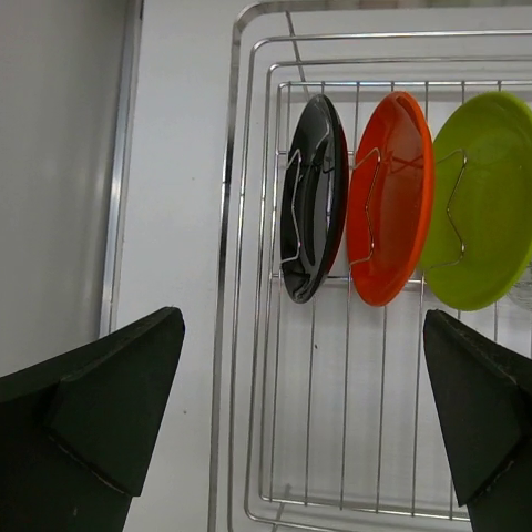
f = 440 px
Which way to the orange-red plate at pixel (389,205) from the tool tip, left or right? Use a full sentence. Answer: Relative to the gripper, the orange-red plate at pixel (389,205) is on the right.
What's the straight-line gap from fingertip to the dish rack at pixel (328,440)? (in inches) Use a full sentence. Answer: The distance from the fingertips to the dish rack at pixel (328,440) is 10.8 in.
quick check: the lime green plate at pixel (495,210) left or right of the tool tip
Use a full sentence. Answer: Relative to the gripper, the lime green plate at pixel (495,210) is on the right.
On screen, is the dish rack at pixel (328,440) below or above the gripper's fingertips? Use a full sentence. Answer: The dish rack at pixel (328,440) appears below the gripper's fingertips in the image.
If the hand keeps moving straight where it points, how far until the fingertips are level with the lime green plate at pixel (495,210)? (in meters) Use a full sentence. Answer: The lime green plate at pixel (495,210) lies ahead of the gripper tips, along the gripper axis, by 0.122 m.
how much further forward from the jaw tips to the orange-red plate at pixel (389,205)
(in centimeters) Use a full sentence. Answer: The forward distance from the fingertips along the tool axis to the orange-red plate at pixel (389,205) is 15.2 cm.
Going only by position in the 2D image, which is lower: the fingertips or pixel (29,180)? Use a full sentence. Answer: The fingertips are lower in the 2D image.
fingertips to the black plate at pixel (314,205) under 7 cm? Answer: No
